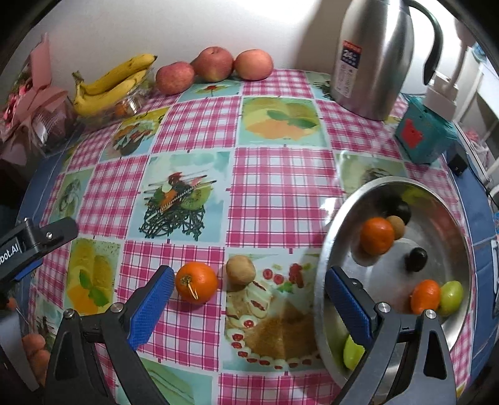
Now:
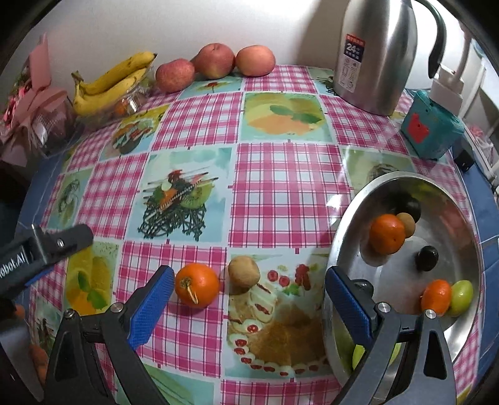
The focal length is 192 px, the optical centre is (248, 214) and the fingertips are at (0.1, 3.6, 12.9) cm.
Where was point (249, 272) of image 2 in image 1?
[245, 271]
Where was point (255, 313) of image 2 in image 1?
[251, 309]
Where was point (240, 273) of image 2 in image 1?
[237, 271]
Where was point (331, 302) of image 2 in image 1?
[325, 301]
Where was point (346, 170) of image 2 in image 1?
[339, 174]
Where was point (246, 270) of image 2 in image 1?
[243, 268]
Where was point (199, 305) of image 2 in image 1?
[199, 300]
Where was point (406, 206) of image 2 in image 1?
[397, 209]
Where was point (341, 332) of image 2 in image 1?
[335, 329]
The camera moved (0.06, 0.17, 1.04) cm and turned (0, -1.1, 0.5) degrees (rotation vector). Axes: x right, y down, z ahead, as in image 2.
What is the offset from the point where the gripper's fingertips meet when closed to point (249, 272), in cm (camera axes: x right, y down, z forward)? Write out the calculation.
Match in image 1: (245, 271)
Lens distortion: small
Without the rotation = (245, 271) rotated by (0, 1.1, -0.5) degrees = (249, 271)
Disparity in y = 271 − 272 = -1 px, too small to triangulate
Depth by eye ≈ 14.0 cm
Right of the camera ≈ 0.0 cm
Down from the camera ≈ 4.4 cm
From the fingertips = (right, down, depth) − fingertips = (0.0, 4.4, 14.0) − (0.1, 3.6, 12.9) = (-0.1, 0.8, 1.1) cm
Would closing now pinch that exact spot? maybe
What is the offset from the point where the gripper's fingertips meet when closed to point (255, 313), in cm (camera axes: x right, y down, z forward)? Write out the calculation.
Match in image 1: (251, 309)
Lens distortion: small
Without the rotation = (251, 309) rotated by (0, 1.1, -0.5) degrees = (256, 309)
Disparity in y = 309 − 313 = -4 px, too small to triangulate
Depth by eye ≈ 14.5 cm
Right of the camera ≈ 0.6 cm
Down from the camera ≈ 8.3 cm
From the fingertips = (right, down, depth) − fingertips = (0.6, 8.3, 14.5) − (0.1, 3.6, 12.9) = (0.5, 4.7, 1.6) cm
Would closing now pinch that exact spot? no
